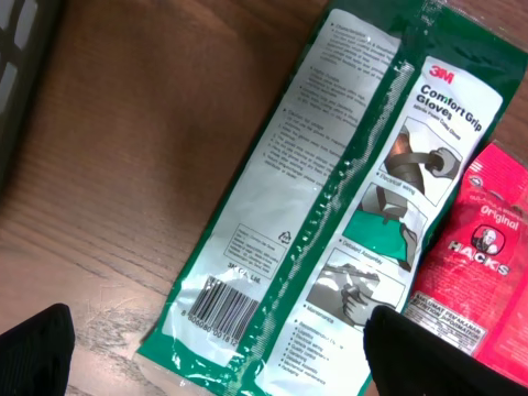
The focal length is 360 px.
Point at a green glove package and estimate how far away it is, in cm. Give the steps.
Pixel: (406, 78)
Edges: (245, 163), (418, 258)
Span in pixels = √((418 − 245)² + (258 − 163)²) = 197 px
Physical span ≈ 12.5 cm
Depth = focal length × physical span / span in pixels = 360 × 12.5 / 197 = 22.8 cm
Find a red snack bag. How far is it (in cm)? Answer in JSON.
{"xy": [490, 293], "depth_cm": 21.3}
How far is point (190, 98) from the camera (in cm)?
24.1
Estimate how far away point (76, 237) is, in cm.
23.5
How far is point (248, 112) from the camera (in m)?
0.243
